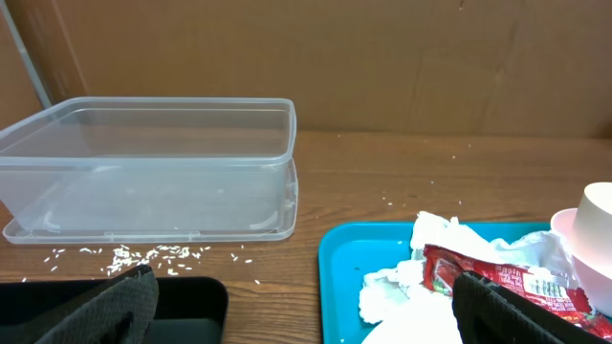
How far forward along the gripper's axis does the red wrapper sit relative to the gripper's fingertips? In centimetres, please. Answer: 11.5
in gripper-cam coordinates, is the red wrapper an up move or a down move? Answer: down
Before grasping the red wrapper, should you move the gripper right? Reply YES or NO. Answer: YES
